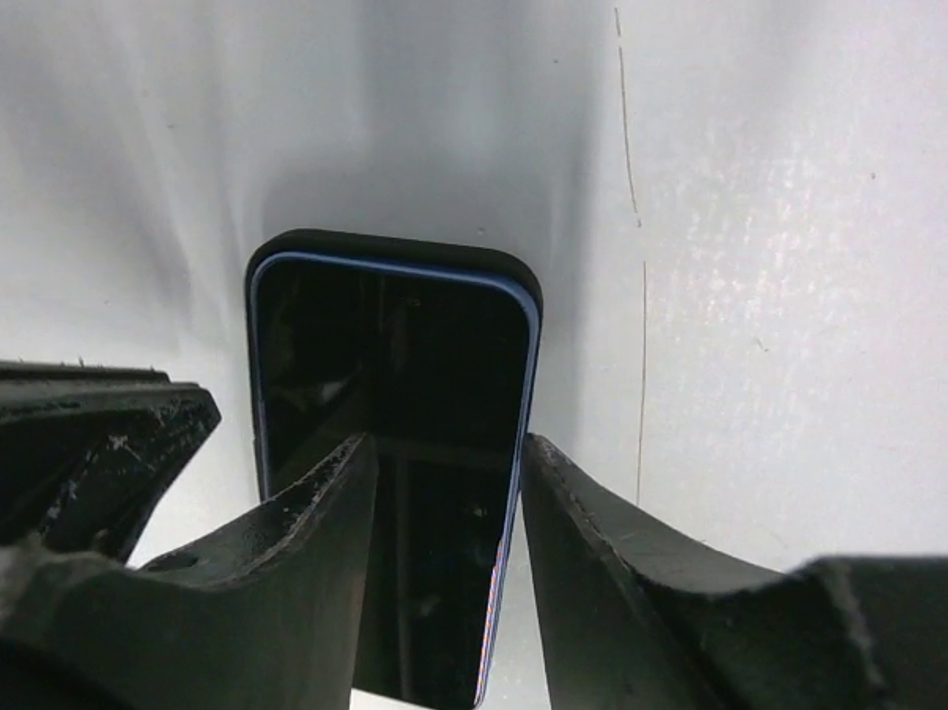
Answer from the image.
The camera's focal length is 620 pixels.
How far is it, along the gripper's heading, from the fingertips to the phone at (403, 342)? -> 2.1 centimetres
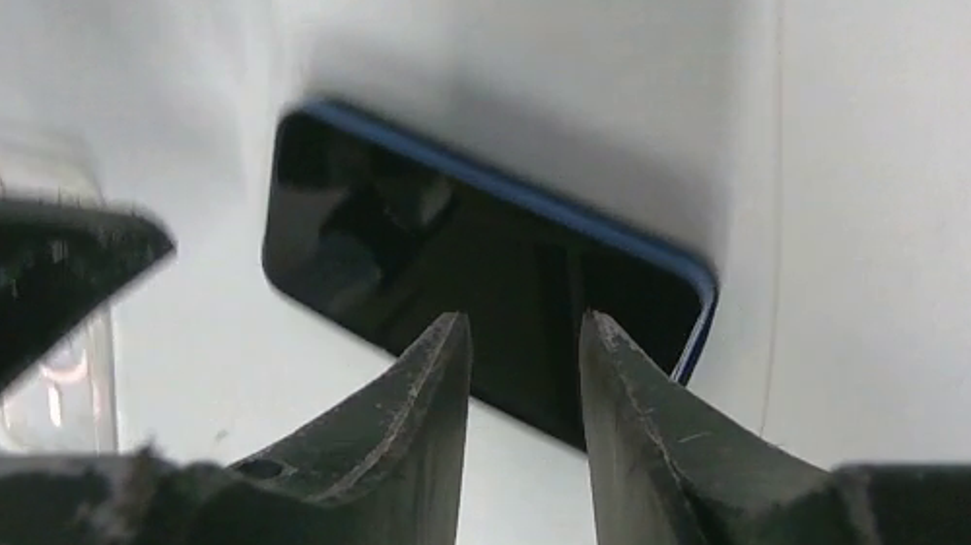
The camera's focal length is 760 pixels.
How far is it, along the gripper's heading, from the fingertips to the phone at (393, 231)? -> 7.5 centimetres
